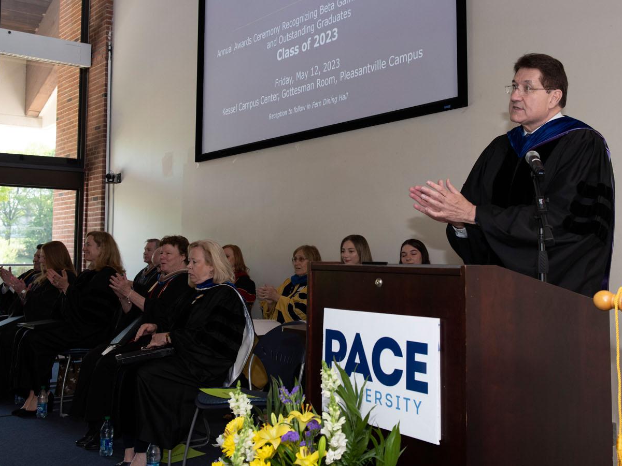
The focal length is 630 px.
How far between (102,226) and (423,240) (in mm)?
6122

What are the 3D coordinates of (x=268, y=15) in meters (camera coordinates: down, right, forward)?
(-2.07, -0.40, 6.04)

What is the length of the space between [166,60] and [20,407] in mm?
4486

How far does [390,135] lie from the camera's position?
4774 mm

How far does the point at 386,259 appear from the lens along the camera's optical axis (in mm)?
4764

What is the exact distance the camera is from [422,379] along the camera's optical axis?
52.0 inches

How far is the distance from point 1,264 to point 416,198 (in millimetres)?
8647

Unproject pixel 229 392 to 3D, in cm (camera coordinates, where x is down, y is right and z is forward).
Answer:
(35, -18, 141)

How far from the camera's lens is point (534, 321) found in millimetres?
1364

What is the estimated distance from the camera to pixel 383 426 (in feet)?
4.62

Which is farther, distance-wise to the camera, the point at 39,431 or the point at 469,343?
the point at 39,431

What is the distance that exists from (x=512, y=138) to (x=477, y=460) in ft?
4.45

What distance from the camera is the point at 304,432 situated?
131 cm

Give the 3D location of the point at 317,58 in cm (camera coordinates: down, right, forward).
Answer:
(-149, 6, 538)

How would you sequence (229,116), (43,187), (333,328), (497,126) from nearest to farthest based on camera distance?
1. (333,328)
2. (497,126)
3. (229,116)
4. (43,187)

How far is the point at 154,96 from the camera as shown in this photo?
812 centimetres

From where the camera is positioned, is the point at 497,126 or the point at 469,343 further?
the point at 497,126

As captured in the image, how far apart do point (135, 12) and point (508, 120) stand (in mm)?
6454

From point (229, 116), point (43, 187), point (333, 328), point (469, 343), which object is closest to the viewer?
point (469, 343)

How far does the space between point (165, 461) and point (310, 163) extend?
2.77 metres

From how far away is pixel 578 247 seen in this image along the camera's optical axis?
180cm

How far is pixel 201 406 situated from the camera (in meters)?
3.43

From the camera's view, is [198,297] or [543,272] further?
[198,297]
